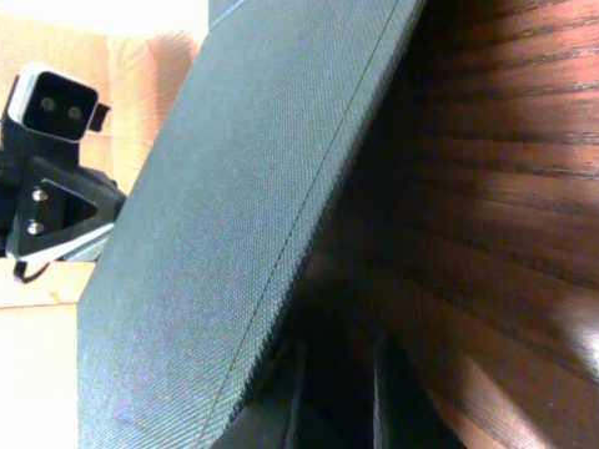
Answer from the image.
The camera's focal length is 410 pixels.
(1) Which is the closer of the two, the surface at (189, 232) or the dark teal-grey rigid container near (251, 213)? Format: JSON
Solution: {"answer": "dark teal-grey rigid container near (251, 213)"}
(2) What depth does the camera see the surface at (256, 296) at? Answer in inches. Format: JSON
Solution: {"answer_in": 3.3}
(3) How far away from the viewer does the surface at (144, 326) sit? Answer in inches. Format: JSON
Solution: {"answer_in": 5.0}
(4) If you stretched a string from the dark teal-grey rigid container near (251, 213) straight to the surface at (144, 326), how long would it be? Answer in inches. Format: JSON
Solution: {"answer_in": 2.3}
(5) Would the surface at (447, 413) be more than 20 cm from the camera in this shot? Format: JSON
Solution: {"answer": false}
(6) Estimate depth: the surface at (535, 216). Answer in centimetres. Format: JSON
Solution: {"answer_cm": 7.7}
